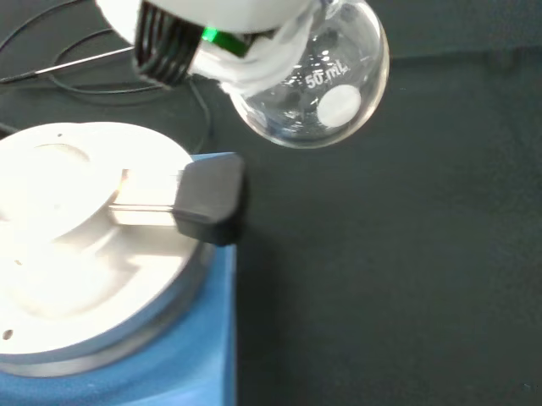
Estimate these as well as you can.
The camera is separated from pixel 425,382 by twenty-nine centimetres.
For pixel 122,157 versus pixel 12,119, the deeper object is pixel 12,119.
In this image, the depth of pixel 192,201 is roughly twenty-two centimetres.
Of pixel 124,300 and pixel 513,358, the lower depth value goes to pixel 124,300.
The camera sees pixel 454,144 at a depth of forty centimetres.
